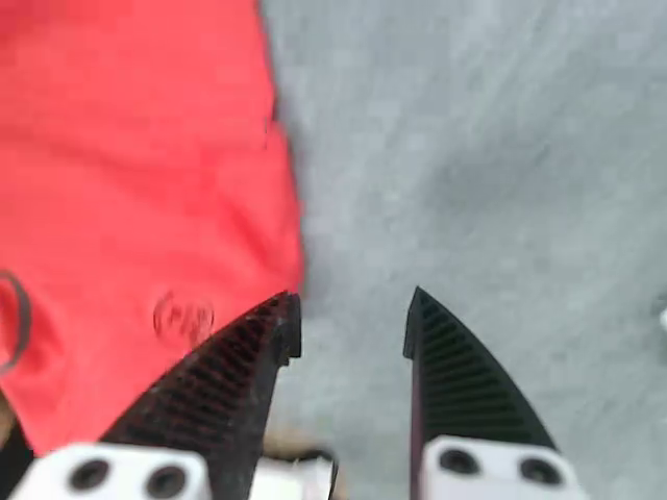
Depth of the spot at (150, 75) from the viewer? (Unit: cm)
I'd estimate 15 cm.
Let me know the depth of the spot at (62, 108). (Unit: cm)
That's 16 cm.
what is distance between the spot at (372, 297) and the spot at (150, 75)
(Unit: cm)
Estimated: 12 cm.
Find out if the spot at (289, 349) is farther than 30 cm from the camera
No.
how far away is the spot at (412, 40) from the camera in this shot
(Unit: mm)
133 mm, roughly.
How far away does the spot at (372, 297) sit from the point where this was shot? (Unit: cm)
Roughly 20 cm.
